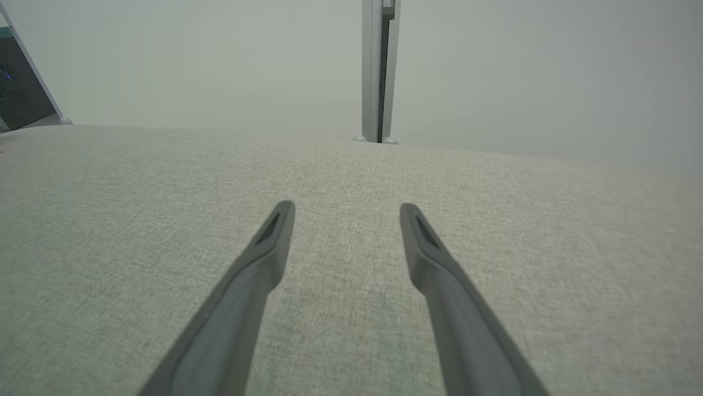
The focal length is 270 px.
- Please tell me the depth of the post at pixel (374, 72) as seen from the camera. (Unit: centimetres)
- 52.6 cm
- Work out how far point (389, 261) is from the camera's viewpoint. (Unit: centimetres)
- 15.4 cm
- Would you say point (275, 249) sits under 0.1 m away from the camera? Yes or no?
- Yes
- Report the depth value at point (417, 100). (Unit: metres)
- 0.533 m
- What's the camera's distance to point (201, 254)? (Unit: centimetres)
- 16.0 cm
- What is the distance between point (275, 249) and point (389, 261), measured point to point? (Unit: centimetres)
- 8.9 cm
